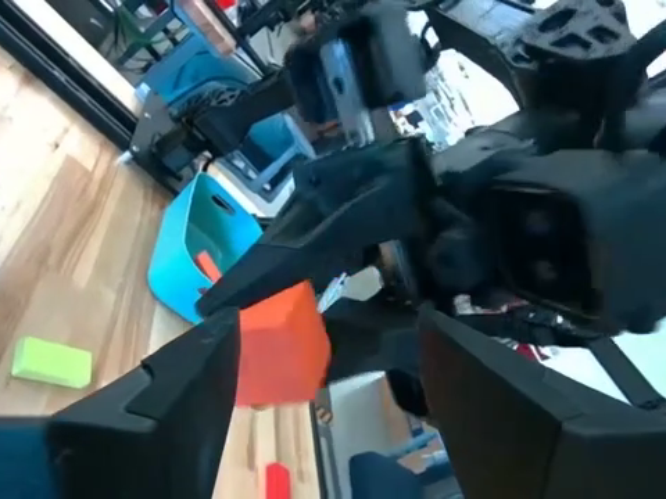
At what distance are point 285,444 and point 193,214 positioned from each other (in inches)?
13.84

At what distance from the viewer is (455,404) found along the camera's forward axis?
89 mm

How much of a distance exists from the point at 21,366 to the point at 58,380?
1.31 inches

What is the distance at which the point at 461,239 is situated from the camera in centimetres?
16.6

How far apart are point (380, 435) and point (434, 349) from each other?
11.502 feet

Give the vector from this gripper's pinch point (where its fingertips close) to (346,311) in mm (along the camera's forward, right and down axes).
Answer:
(57, 4, 3)

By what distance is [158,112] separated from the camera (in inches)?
27.91

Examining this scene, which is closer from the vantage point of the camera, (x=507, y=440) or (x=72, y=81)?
(x=507, y=440)

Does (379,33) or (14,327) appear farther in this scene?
(14,327)

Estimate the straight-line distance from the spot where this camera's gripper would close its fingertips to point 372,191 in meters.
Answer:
0.067

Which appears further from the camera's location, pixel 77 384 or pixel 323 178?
pixel 77 384

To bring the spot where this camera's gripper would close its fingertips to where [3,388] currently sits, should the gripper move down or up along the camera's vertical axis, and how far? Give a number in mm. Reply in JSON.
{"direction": "down", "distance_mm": 86}

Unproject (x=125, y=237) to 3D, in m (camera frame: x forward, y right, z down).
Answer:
(0.529, -0.254, -0.015)

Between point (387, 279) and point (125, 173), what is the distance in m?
0.534

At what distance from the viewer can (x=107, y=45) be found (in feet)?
6.469

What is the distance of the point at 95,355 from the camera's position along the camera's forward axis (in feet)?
1.335

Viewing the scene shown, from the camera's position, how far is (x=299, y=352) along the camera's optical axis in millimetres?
143

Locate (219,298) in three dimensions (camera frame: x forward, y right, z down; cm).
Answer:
(14.8, -3.8, 1.6)

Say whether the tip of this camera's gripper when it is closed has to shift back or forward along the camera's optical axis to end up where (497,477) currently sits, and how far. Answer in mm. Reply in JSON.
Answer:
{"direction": "back", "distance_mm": 34}

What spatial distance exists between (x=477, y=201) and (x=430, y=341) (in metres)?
0.081

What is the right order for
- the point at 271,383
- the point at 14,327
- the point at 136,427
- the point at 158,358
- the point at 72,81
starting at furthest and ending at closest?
the point at 72,81
the point at 14,327
the point at 271,383
the point at 158,358
the point at 136,427

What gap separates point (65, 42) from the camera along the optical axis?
0.622m

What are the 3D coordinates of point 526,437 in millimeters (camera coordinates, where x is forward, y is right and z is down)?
(68, 28, 28)

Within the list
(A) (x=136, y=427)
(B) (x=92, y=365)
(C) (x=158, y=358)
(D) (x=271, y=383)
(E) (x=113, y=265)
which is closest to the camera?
(A) (x=136, y=427)

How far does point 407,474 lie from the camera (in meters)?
1.654

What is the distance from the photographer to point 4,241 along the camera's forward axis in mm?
382
